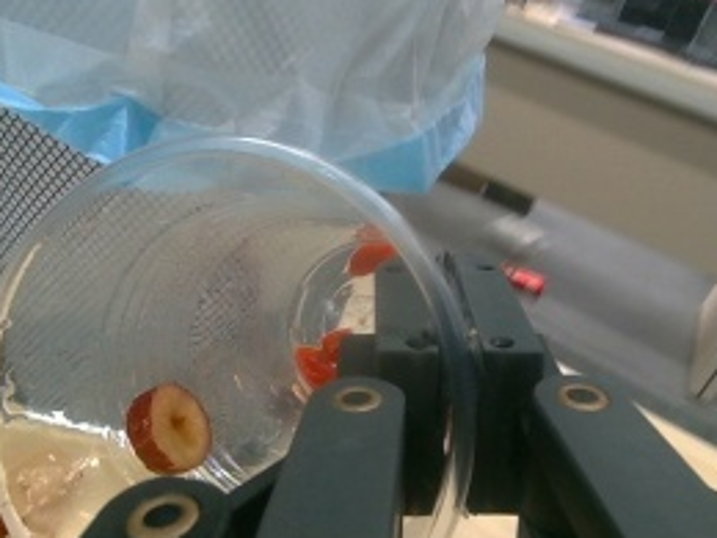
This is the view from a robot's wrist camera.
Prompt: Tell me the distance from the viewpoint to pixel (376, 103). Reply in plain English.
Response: The camera depth at pixel (376, 103) is 181 millimetres.

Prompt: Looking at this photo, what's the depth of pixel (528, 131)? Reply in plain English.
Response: From where the picture was taken, pixel (528, 131) is about 1521 millimetres away.

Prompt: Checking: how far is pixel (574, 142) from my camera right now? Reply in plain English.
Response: The camera depth at pixel (574, 142) is 1467 millimetres.

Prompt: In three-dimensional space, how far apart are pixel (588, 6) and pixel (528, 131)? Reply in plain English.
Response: Measured in 3D, the distance from pixel (588, 6) to pixel (528, 131) is 505 millimetres.

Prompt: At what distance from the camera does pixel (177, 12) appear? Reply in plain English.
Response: Measured from the camera, pixel (177, 12) is 155 millimetres away.

